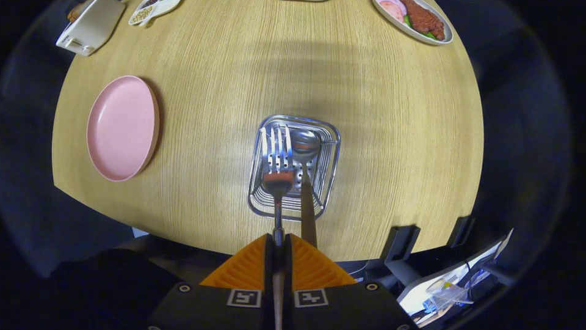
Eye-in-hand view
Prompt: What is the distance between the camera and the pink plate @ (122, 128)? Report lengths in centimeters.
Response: About 25.8 centimeters.

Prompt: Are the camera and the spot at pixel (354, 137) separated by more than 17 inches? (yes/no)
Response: No.

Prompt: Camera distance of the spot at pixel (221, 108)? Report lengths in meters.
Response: About 0.260 meters.

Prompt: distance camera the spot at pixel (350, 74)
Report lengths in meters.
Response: About 0.254 meters.

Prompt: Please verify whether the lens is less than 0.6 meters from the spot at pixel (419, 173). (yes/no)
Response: Yes.

